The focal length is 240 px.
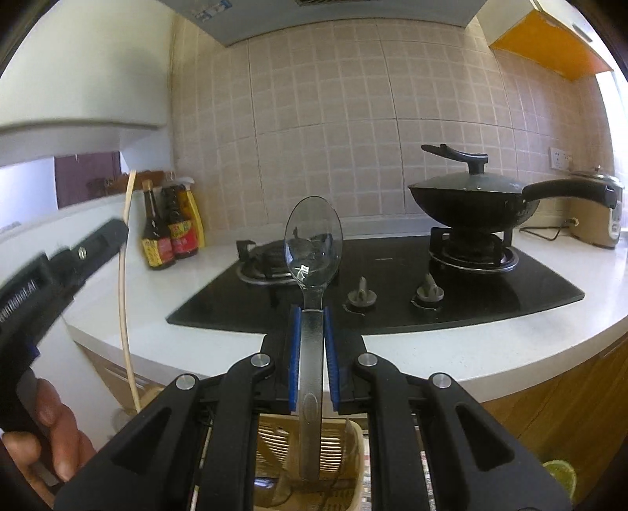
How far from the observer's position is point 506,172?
594mm

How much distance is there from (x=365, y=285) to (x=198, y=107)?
2.805 feet

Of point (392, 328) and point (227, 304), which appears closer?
point (392, 328)

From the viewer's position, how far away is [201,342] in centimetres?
29.0

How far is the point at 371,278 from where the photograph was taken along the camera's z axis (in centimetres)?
42.2

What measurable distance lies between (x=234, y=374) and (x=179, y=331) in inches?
12.29

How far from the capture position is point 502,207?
0.979 ft

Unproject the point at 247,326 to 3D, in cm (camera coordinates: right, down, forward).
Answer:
(-9.2, 9.8, 32.2)

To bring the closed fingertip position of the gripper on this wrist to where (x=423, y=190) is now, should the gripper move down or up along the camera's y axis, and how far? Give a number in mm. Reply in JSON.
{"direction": "up", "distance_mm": 159}

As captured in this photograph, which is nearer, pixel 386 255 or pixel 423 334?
pixel 423 334

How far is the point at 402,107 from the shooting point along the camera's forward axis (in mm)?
603

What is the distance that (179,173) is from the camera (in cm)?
79.0

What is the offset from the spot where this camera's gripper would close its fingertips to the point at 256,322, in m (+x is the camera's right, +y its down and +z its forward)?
(-0.082, 0.057, 0.201)

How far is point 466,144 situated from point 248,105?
0.727 meters

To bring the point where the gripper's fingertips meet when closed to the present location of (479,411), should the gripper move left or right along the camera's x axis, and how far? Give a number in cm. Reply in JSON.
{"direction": "right", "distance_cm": 4.8}

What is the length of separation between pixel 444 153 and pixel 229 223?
70.8 centimetres

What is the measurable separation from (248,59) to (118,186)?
2.040 ft

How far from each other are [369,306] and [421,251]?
0.886 feet

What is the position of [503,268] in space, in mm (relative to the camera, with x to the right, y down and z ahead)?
(360, 23, 352)

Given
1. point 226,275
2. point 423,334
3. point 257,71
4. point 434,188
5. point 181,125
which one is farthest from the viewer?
point 181,125

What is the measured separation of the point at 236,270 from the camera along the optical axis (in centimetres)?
53.7

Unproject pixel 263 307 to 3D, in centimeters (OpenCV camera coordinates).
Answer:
(-7.8, 8.0, 37.1)

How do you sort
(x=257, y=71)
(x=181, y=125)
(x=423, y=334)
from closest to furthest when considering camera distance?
(x=423, y=334) → (x=257, y=71) → (x=181, y=125)

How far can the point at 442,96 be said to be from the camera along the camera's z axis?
1.844 feet

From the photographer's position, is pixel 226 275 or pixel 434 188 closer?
pixel 434 188

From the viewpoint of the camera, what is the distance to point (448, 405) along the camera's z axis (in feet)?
0.172

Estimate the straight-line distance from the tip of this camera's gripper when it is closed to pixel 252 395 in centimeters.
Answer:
6.7
